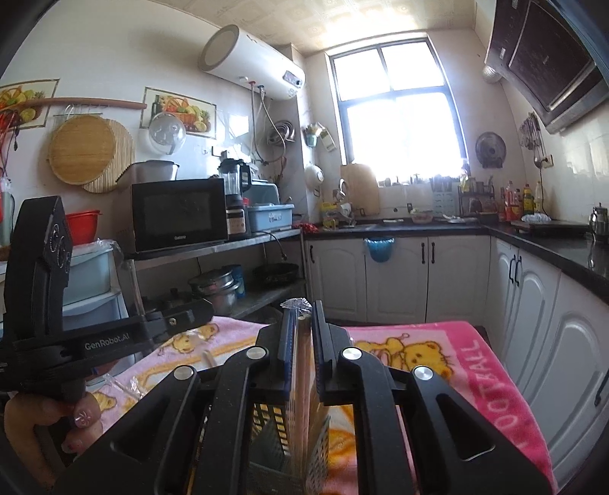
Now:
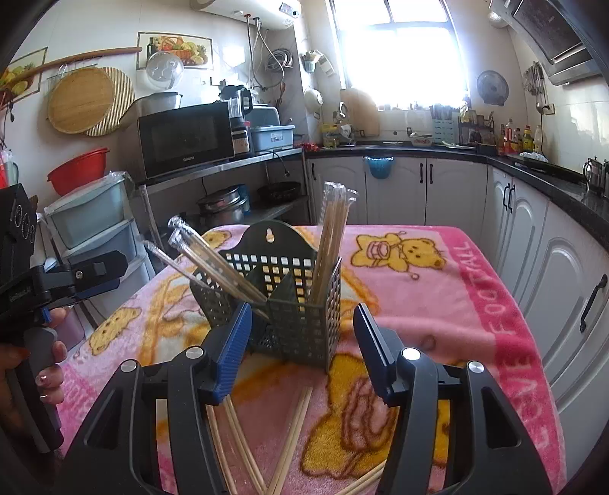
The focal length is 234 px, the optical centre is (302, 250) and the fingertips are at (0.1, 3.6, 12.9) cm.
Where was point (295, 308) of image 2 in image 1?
[273, 474]
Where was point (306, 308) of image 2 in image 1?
[286, 477]
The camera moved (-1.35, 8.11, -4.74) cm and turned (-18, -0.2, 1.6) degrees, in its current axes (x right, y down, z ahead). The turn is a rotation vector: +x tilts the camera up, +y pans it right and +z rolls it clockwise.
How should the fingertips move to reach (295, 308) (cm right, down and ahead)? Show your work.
Match in image 1: (273, 474)
Lens distortion: too large to triangulate
Depth ≈ 22.3 cm
Right of the camera = (x − centre x) × depth ÷ focal length = (295 − 302) × 22.3 ÷ 234 = -0.7 cm
Down from the camera = (y − centre y) × depth ÷ focal length = (308 − 250) × 22.3 ÷ 234 = 5.5 cm
Offset = (right, down, depth) − fingertips = (-0.7, 5.5, 22.3) − (0.1, 3.6, 12.9) = (-0.8, 1.9, 9.4) cm
Would the fingertips close on that exact spot? no
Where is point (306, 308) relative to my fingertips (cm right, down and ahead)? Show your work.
Match in image 1: (286, 477)
Lens distortion: too large to triangulate
Depth ≈ 21.8 cm
Right of the camera = (x − centre x) × depth ÷ focal length = (306 − 302) × 21.8 ÷ 234 = 0.4 cm
Down from the camera = (y − centre y) × depth ÷ focal length = (308 − 250) × 21.8 ÷ 234 = 5.4 cm
Offset = (right, down, depth) − fingertips = (0.4, 5.4, 21.8) − (0.1, 3.6, 12.9) = (0.3, 1.8, 8.9) cm
Would the fingertips close on that exact spot? no
